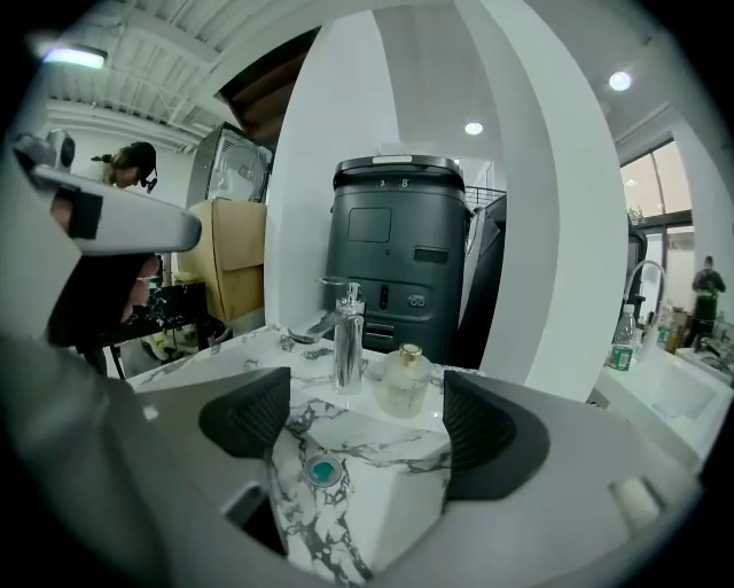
**Question:** More than 6 inches between the camera and the chrome faucet near [343, 339]? Yes or no?
**Answer:** Yes.

**Question:** More than 17 inches between the camera and the bottle near [405, 383]? Yes or no?
**Answer:** No.

**Question:** More than 35 inches between the camera and pixel [458, 288]? Yes or no?
**Answer:** No.

**Question:** More than 40 inches between the camera and pixel [447, 162]? Yes or no?
**Answer:** No.

**Question:** More than 14 inches between the camera and pixel [371, 387]? Yes or no?
**Answer:** No.

